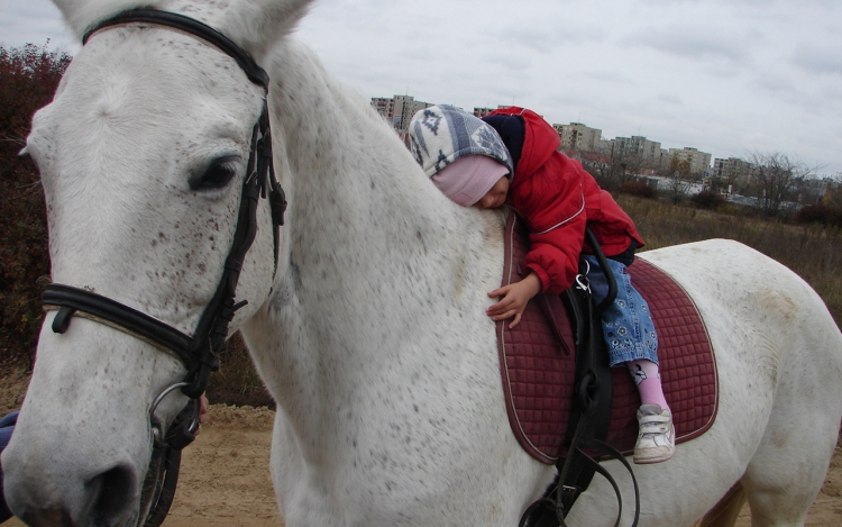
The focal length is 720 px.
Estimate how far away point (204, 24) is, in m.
1.068
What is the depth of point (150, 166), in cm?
97.0
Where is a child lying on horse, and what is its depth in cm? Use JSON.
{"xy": [555, 233], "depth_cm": 144.5}
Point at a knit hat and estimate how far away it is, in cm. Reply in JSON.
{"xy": [454, 139], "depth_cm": 143.8}
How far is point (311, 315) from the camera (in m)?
1.271
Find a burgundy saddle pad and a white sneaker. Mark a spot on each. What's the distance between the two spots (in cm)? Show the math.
Burgundy saddle pad: at (556, 362), depth ≈ 142.5 cm
White sneaker: at (655, 435), depth ≈ 151.4 cm
Difference across the image ≈ 28.0 cm
Depth difference = 151.4 - 142.5 = 8.9 cm
Straight-line distance = √(difference across the image² + depth difference²) = √(28.0² + 8.9²) = 29.4 cm
